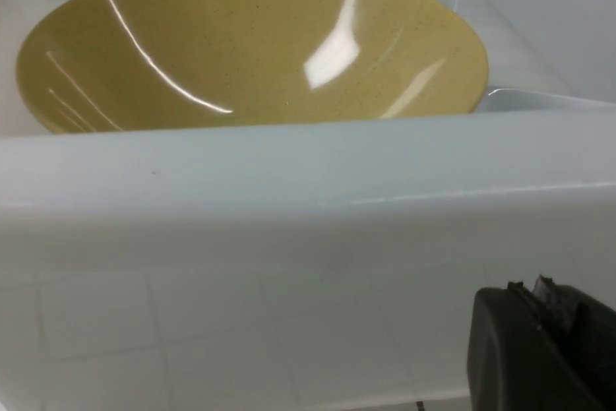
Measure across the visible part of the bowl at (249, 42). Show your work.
Actual size ≈ 22.0 cm
Edge pixels: (19, 52), (475, 34)
Apparent size = sqrt((475 - 19)^2 + (52 - 34)^2) = 456 px
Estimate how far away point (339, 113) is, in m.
0.358
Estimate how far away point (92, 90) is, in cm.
30.7
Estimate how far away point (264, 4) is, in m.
0.384
